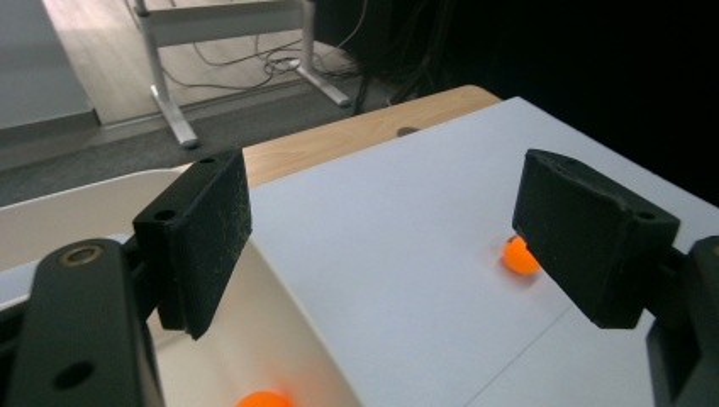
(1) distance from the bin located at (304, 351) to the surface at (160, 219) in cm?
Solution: 12.2 cm
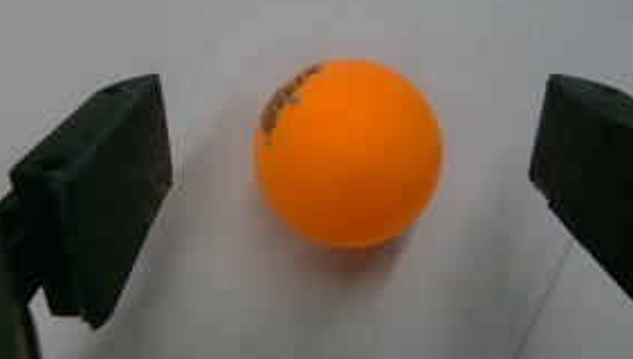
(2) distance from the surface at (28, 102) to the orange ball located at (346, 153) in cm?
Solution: 8.3 cm
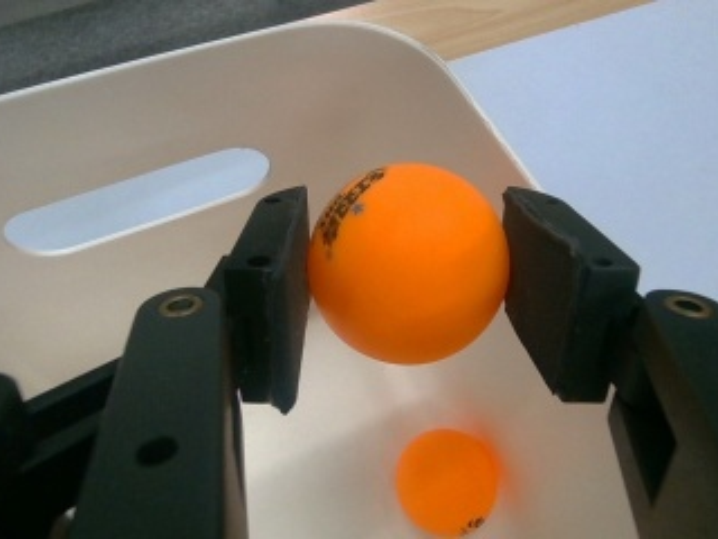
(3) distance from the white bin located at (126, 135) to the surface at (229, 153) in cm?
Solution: 15.5 cm
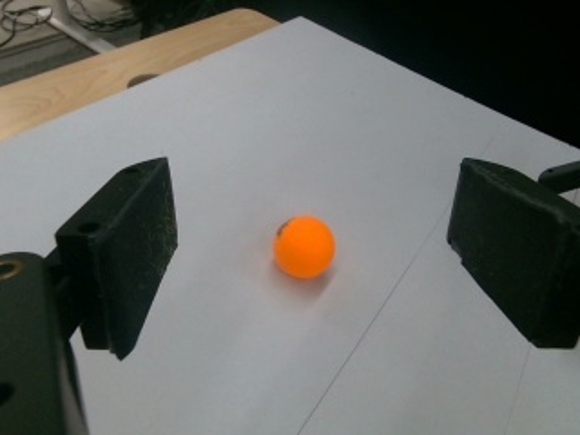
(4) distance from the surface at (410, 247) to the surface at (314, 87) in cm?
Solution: 22.4 cm
